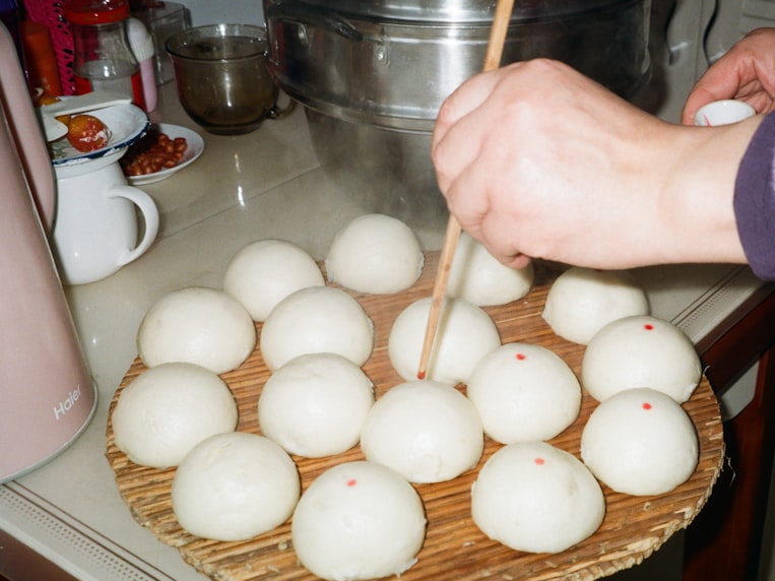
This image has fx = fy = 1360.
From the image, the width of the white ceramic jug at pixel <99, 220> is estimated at 3.7 inches.
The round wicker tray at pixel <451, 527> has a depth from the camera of 32.8 inches.
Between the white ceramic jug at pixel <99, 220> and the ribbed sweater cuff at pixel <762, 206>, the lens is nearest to the ribbed sweater cuff.
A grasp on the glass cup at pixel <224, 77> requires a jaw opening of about 3.9 inches.
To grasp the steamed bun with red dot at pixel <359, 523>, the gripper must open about 3.1 inches.
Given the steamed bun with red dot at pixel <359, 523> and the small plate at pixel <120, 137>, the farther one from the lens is the small plate.
